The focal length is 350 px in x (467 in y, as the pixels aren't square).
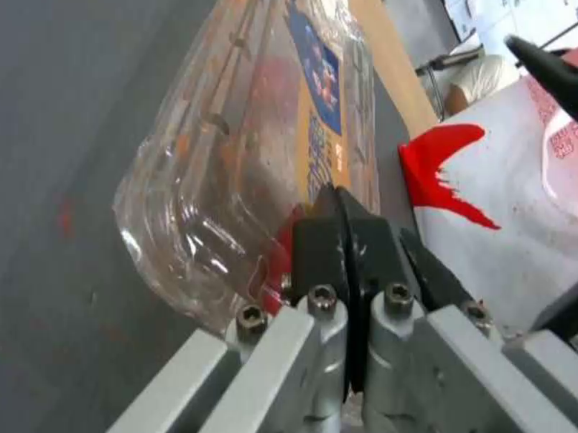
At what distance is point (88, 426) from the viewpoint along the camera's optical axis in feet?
0.29

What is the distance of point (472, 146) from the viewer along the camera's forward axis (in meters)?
0.31

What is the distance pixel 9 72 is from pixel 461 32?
121.13 inches

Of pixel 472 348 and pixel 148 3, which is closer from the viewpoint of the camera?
pixel 472 348

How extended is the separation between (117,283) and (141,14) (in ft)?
0.27

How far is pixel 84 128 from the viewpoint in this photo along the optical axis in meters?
0.11

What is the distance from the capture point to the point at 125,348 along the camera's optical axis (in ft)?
0.33

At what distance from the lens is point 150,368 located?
104mm

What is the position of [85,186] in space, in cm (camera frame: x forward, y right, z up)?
(10.2, -5.8, 0.7)

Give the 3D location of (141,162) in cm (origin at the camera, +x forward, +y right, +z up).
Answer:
(11.8, -4.9, 1.4)

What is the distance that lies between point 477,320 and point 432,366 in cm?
1.8

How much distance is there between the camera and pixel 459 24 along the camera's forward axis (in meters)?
2.59

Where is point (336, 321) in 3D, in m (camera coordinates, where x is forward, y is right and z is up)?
(0.094, 0.013, -0.021)

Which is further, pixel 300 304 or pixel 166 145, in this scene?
pixel 166 145

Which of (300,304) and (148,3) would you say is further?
(148,3)

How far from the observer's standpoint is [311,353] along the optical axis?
8.5 centimetres

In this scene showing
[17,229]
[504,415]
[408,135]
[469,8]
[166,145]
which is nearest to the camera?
[504,415]

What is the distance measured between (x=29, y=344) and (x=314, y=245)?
0.258 feet

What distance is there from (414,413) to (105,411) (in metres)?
0.08

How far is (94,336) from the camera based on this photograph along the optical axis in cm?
9.5

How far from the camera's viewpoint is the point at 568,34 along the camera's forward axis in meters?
2.44

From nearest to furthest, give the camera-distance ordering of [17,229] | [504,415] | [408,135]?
[504,415], [17,229], [408,135]

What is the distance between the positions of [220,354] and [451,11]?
2.99 m
